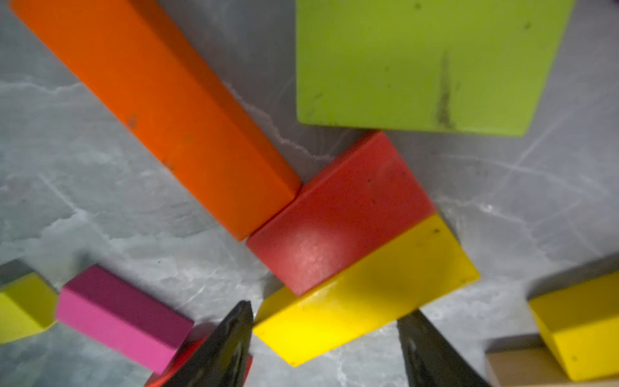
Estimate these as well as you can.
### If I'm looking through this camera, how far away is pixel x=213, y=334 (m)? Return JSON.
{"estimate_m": 0.079}

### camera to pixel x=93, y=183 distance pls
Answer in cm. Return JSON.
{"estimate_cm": 9.7}

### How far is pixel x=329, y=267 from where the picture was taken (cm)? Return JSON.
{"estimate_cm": 7.8}

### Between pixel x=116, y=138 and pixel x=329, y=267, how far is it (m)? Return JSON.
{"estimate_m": 0.098}

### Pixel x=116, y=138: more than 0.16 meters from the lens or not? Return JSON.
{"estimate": false}

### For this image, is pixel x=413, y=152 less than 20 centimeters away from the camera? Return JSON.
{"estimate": true}

